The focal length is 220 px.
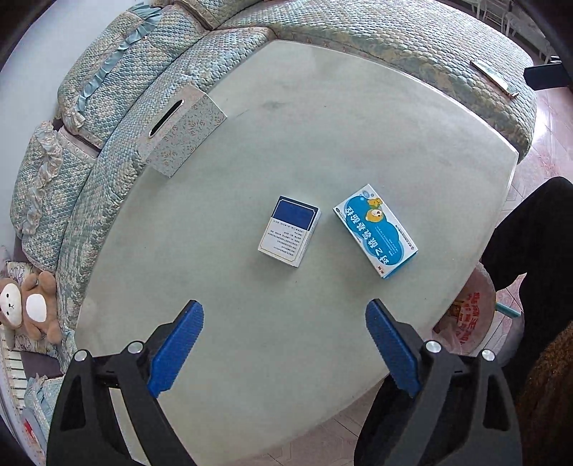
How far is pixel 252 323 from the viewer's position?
31.3 centimetres

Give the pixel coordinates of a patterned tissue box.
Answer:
(183, 131)

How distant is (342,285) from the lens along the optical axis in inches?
11.10

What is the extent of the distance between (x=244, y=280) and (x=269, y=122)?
11.48 inches

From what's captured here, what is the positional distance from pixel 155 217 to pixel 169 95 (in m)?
0.620

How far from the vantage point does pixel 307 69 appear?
37.8 centimetres

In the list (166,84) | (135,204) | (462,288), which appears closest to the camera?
(462,288)

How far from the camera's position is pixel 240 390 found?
297 millimetres

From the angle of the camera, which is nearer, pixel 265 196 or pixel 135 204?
pixel 265 196

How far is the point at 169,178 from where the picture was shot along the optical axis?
0.441 m

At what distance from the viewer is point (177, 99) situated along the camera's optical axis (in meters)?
0.376

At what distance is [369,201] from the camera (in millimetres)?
270

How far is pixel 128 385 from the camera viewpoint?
0.155 ft

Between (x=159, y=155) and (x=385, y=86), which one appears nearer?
(x=385, y=86)

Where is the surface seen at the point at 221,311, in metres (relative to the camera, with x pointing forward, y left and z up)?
(0.334, 0.100, -0.113)

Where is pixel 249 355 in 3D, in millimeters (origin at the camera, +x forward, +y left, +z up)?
(305, 53, -177)

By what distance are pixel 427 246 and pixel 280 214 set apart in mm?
211

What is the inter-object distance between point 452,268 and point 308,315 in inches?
8.39

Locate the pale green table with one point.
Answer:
(322, 118)

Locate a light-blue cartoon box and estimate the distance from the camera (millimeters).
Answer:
[374,229], 260 millimeters
